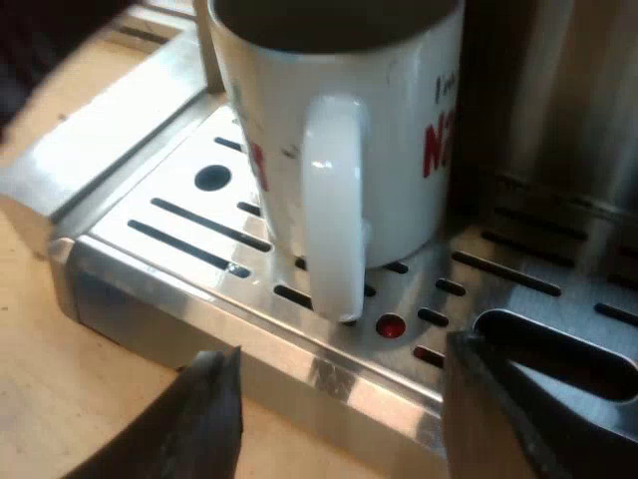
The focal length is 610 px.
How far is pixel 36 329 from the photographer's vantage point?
0.960 feet

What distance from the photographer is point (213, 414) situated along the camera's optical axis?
0.339 feet

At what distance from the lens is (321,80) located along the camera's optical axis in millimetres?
164

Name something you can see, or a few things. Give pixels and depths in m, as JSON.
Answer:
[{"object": "white mug", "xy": [399, 150], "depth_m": 0.187}]

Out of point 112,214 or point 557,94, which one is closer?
point 557,94

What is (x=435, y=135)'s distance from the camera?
7.62 inches

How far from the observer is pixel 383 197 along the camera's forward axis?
0.656ft

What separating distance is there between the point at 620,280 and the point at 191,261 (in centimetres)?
15.9

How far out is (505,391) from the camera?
9.3 cm

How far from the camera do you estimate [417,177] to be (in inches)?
7.93

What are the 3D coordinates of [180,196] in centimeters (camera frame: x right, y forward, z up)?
(-6.4, 26.6, 2.4)

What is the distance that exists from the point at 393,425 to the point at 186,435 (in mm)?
116

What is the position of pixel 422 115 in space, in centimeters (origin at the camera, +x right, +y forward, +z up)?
(2.8, 18.2, 4.0)

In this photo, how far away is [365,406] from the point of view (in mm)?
199

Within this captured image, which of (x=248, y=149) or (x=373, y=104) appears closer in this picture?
(x=373, y=104)

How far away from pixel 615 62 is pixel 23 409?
0.879 feet

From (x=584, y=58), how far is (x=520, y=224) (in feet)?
0.210

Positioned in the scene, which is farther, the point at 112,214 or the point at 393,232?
the point at 112,214
